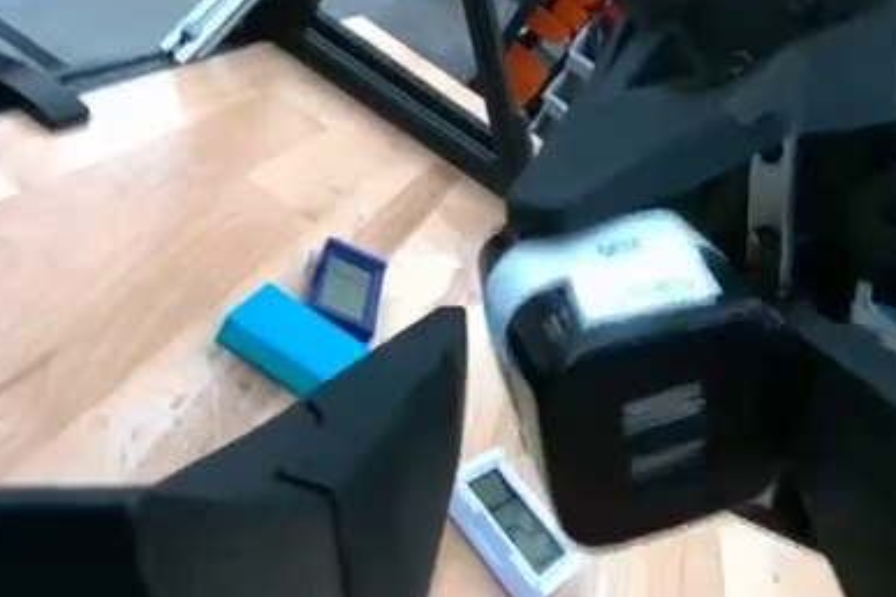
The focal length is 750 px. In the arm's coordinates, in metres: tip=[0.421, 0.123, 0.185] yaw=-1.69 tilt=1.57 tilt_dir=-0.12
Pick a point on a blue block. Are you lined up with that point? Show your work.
Blue block: at (278, 332)
Going straight down, the gripper lands at: (615, 333)
Gap right in the image: about -0.050 m
Gap up in the image: about 0.179 m
Image right, in the arm's axes = (cos(yaw), sin(yaw)) = (cos(-1.69), sin(-1.69)) = (-0.119, -0.993)
Image up, in the arm's axes = (-sin(yaw), cos(yaw)) = (0.993, -0.119)
Move = gap right * image right + gap up * image up = -0.050 * (-0.119, -0.993) + 0.179 * (0.993, -0.119) = (0.184, 0.028) m
Target = tip + move = (0.421, 0.123) + (0.184, 0.028) = (0.605, 0.151) m
Distance to move = sqrt(0.184^2 + 0.028^2) = 0.186 m
Lined up (within 0.02 m)? 0.186 >= 0.02, so no
